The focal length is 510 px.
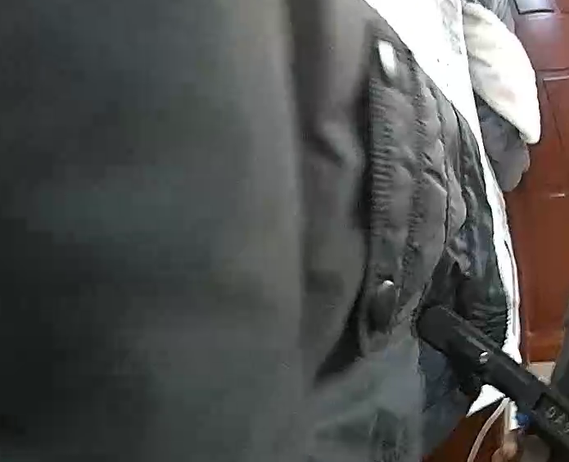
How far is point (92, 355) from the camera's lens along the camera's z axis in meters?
0.052

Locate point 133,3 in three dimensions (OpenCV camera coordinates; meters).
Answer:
(-0.018, -0.030, 0.059)

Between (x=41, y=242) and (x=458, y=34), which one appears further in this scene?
(x=458, y=34)

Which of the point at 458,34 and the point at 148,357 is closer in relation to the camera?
the point at 148,357

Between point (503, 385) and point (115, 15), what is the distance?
0.260 metres

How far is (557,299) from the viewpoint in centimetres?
118.5

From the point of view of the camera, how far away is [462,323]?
259 millimetres

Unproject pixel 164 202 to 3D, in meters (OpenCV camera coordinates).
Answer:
(-0.014, -0.003, 0.059)

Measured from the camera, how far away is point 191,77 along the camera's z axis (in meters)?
0.062

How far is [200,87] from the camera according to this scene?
6.3cm

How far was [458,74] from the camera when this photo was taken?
0.904 m

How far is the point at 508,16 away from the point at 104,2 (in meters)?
1.395

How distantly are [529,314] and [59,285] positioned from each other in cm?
136.5

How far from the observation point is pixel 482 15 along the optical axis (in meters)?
0.999

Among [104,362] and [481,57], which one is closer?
[104,362]

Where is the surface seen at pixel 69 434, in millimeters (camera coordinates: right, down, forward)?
(-24, 23, 50)

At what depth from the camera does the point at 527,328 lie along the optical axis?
3.973 feet

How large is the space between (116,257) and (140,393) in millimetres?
16

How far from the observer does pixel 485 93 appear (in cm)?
103.3
